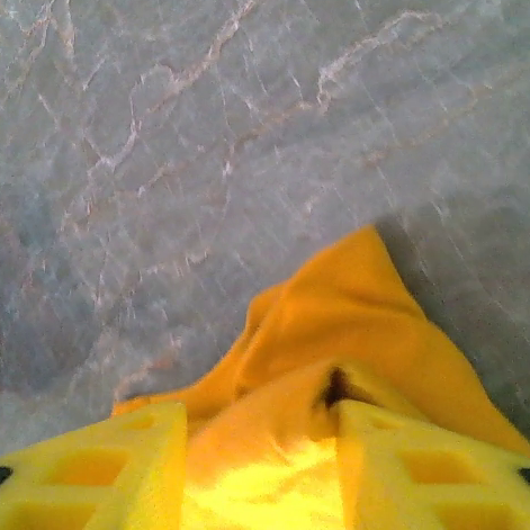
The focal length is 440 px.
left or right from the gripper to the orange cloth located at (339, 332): right
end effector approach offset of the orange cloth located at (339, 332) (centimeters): 3.7
